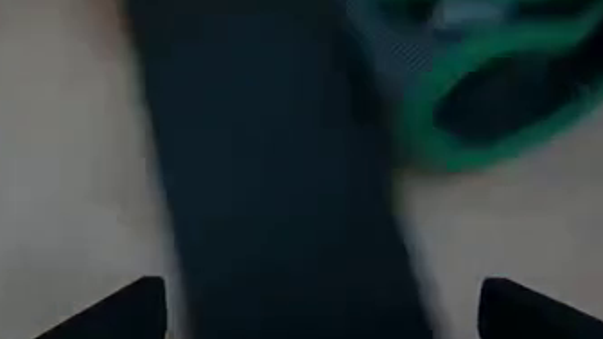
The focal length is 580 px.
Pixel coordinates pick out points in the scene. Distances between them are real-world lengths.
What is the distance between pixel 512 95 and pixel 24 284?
12.4 centimetres

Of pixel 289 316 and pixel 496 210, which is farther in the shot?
pixel 496 210

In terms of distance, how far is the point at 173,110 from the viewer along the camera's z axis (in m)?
0.134

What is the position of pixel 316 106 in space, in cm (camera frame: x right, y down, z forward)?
(0.3, -1.4, 13.5)

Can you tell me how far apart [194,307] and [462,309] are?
0.215 feet

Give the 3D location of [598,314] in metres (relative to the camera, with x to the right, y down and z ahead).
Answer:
(0.073, 0.036, 0.147)

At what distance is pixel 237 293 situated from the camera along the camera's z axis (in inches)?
4.81

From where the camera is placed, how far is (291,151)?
0.131 metres

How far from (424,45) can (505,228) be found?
5.6cm

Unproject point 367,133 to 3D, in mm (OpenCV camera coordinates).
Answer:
(15, -8, 135)

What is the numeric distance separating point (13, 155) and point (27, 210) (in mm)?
15

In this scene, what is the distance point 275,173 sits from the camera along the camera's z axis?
12.9cm

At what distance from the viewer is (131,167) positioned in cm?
14.5

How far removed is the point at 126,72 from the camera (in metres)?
0.152

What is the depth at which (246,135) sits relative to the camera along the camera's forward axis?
13.1 cm

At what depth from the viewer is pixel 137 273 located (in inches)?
5.38

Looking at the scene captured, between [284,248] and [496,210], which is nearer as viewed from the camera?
[284,248]

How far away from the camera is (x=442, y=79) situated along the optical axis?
0.121 metres

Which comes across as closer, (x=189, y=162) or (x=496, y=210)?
(x=189, y=162)

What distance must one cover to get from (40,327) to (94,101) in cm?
5.8

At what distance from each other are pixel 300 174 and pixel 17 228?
0.070 m
